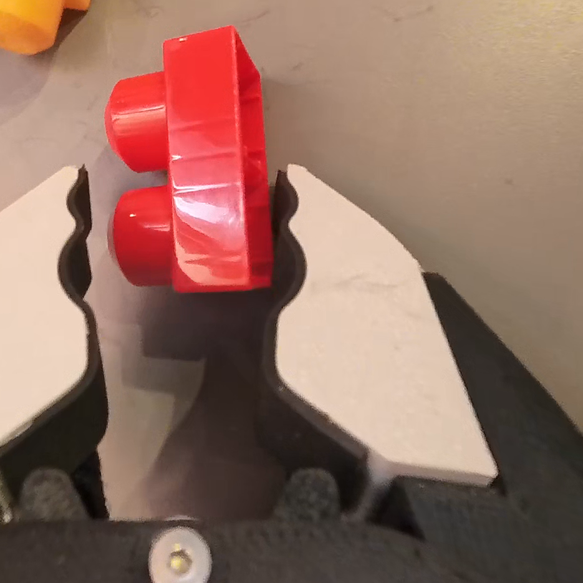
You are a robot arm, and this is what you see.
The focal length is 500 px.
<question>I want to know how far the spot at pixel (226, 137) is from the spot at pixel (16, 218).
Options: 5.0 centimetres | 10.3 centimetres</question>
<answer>5.0 centimetres</answer>
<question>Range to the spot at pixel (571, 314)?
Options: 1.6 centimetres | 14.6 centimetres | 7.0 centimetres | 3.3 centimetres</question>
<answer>14.6 centimetres</answer>
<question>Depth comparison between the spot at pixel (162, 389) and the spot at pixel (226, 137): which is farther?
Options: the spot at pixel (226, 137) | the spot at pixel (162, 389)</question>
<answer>the spot at pixel (162, 389)</answer>
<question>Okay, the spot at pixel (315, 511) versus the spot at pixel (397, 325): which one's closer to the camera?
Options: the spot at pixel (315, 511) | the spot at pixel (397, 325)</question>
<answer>the spot at pixel (315, 511)</answer>
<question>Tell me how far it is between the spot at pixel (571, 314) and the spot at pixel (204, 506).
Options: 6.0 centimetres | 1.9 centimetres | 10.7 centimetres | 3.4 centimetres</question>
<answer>10.7 centimetres</answer>
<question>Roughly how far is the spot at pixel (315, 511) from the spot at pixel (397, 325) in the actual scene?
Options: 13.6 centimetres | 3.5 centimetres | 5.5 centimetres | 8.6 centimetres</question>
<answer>3.5 centimetres</answer>
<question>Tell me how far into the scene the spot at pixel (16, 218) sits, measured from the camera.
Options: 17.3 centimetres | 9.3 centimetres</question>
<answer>9.3 centimetres</answer>
